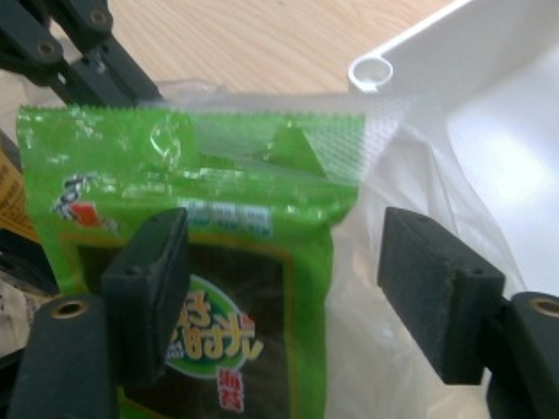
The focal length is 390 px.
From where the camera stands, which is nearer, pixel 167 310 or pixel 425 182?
pixel 167 310

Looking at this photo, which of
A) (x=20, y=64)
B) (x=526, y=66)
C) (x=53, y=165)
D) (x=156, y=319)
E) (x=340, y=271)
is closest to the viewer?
(x=156, y=319)

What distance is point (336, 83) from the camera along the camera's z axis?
11.02 inches

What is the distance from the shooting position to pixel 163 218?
8.7 cm

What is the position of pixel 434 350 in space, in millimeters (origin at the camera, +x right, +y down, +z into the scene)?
(31, 28, 79)

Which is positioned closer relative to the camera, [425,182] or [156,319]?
[156,319]

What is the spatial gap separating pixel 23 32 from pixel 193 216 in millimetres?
83

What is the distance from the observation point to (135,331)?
0.067 m

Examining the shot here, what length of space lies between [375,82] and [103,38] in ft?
0.365

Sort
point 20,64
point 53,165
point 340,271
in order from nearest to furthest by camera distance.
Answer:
point 53,165, point 20,64, point 340,271

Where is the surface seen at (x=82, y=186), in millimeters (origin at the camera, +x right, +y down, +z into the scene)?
(-50, -6, 93)

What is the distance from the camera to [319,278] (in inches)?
4.20

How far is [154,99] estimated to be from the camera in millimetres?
132

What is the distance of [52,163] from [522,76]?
10.96 inches

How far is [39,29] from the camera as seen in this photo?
116 millimetres

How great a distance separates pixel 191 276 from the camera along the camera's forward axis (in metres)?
0.097

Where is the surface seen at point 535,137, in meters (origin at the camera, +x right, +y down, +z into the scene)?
(0.150, -0.043, 0.237)

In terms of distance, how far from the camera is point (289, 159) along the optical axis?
115mm

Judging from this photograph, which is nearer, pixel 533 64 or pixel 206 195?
pixel 206 195

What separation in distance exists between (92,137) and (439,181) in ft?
0.644

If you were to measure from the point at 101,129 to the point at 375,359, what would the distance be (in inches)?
6.30

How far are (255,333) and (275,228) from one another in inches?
1.48

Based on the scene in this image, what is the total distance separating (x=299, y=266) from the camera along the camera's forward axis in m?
0.112
